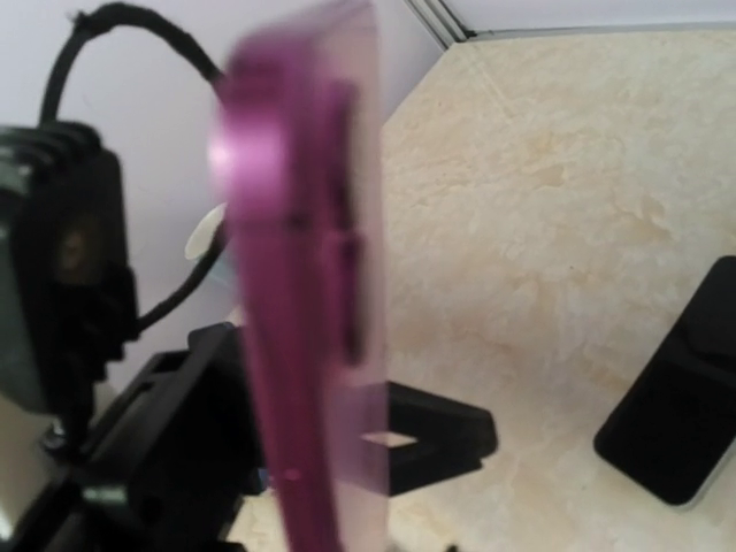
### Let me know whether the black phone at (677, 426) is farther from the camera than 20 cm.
Yes

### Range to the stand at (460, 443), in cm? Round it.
It's roughly 16 cm from the lens.

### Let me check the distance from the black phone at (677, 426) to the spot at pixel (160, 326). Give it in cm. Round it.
63 cm

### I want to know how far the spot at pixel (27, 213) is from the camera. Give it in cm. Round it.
About 9 cm from the camera.

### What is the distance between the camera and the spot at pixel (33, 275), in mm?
About 94 mm from the camera.

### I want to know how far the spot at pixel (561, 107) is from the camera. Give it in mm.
I'd estimate 532 mm.

